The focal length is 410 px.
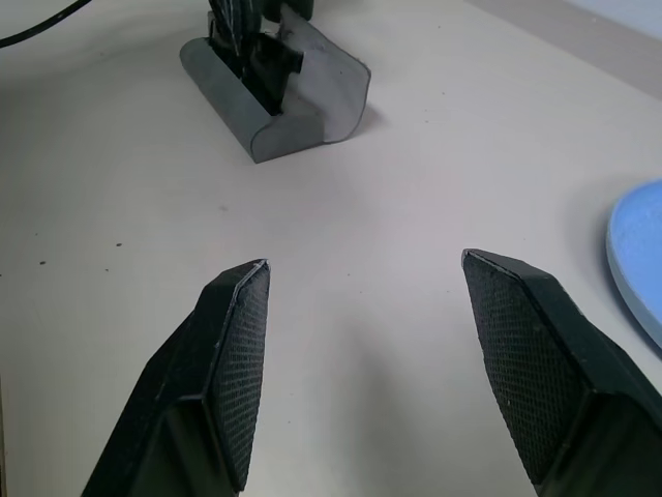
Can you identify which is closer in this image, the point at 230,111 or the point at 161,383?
the point at 161,383

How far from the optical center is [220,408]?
6.3cm

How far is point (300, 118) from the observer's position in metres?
0.29

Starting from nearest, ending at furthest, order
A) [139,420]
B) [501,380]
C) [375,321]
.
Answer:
[139,420]
[501,380]
[375,321]

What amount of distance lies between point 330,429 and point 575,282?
0.556 feet

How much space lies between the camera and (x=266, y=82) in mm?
299

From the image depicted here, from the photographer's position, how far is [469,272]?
0.10m

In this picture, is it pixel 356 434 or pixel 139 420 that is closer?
pixel 139 420

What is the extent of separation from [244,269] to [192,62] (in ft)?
1.01

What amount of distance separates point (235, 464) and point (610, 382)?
59 millimetres

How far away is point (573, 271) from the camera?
0.795ft

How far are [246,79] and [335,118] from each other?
2.92 inches

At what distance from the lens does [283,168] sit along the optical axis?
0.29m

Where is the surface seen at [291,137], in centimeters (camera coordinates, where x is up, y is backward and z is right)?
(8.0, -29.5, -2.5)

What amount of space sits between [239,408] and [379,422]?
0.12 m

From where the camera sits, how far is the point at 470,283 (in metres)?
0.10

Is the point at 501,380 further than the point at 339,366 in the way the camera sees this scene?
No

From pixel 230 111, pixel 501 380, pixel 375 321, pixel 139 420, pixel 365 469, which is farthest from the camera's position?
pixel 230 111

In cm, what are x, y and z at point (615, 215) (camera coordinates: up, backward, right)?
(2.0, -25.9, 18.7)

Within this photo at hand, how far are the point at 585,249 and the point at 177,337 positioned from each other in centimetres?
26.9

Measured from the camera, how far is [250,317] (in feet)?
0.26

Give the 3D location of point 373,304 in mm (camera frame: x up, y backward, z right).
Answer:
(-29, -209, 25)

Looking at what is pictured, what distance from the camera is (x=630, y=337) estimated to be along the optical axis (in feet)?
0.71
